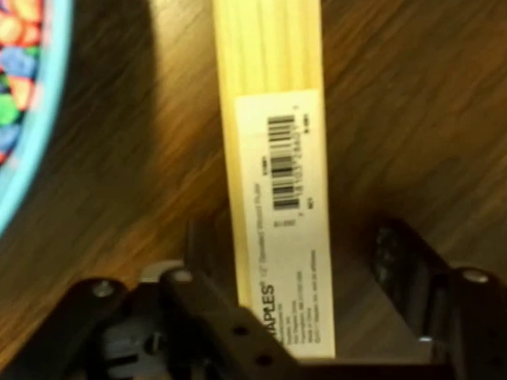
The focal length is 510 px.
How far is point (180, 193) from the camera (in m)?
0.166
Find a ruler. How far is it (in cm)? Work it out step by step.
Position in the image: (276, 152)
Endpoints: (225, 153), (326, 149)
Span in pixels = sqrt((326 - 225)^2 + (153 - 149)^2) = 101 px
Physical span ≈ 3.1 cm
Distance from the camera = focal length * physical span / span in pixels = 510 * 3.1 / 101 = 15.7 cm
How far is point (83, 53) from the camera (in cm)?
15.5
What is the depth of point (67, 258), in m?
0.171
